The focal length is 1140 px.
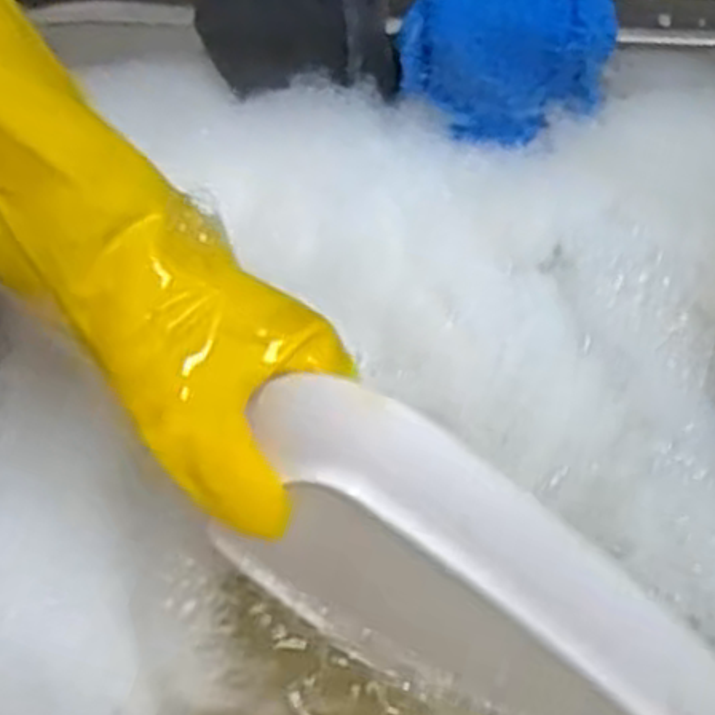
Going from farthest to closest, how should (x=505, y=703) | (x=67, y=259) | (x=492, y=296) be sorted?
(x=492, y=296) > (x=505, y=703) > (x=67, y=259)

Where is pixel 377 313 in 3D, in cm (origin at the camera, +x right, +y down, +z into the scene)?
(0.9, -1.9, 49.8)

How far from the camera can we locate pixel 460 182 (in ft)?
1.614

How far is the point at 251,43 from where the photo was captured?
19.22 inches

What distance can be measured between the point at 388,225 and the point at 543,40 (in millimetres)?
102

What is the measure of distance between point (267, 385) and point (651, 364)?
0.180m

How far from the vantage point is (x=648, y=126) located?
47.6cm

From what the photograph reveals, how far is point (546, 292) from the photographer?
1.597ft

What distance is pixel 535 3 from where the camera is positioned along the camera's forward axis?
452 mm

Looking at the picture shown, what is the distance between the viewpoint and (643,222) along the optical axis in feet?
1.553

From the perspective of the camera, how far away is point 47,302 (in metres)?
0.369

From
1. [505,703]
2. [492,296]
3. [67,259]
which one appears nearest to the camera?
[67,259]

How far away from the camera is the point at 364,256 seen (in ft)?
1.634

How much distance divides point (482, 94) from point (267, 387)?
0.584 feet

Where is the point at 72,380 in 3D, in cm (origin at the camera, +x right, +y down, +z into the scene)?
(-12.1, 1.0, 49.7)

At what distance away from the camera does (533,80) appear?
0.468m

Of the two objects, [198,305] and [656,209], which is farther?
[656,209]

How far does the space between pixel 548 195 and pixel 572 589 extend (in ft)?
0.603

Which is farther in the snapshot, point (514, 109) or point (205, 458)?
point (514, 109)

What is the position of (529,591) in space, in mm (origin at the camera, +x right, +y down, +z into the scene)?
(57, 77, 374)

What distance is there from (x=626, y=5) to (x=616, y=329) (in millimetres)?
135

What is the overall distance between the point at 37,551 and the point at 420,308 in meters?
0.186

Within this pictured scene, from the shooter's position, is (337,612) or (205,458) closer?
(205,458)
